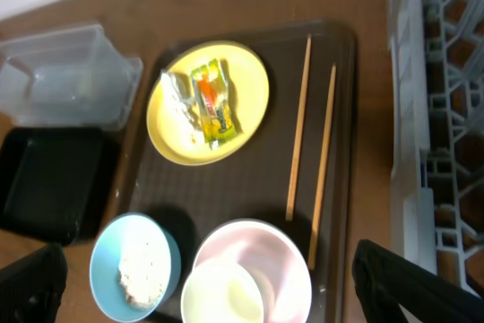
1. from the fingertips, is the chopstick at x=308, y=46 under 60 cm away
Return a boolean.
True
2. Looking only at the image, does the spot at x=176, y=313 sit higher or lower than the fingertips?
Lower
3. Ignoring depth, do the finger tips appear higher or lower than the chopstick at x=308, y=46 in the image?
Lower
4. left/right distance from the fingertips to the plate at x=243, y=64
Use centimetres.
right: 5.3
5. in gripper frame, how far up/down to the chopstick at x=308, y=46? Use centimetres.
up: 5.0
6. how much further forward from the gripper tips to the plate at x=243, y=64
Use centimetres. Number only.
34.9
